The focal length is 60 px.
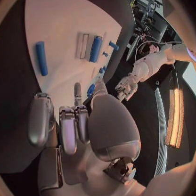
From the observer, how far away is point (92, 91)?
0.375 meters

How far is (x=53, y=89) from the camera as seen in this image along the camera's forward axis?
14.5 cm

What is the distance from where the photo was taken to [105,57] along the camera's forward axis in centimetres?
29.5

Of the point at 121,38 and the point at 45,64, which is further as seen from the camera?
the point at 121,38

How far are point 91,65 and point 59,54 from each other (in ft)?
0.468

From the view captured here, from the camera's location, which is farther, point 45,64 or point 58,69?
point 58,69

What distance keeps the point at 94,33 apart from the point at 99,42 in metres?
0.034

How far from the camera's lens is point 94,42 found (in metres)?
0.144

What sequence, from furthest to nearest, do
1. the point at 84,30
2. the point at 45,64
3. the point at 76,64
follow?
1. the point at 76,64
2. the point at 84,30
3. the point at 45,64

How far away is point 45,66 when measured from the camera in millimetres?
81

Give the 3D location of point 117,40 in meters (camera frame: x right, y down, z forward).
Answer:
(0.117, -0.264, 0.300)

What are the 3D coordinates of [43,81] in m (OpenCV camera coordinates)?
(-0.118, -0.031, 0.104)

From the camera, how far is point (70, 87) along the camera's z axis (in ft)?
0.668

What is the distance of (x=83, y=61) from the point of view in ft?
0.619

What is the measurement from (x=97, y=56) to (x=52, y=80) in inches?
5.37

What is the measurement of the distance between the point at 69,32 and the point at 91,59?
0.304 ft

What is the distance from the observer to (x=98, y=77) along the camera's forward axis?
37.2 centimetres
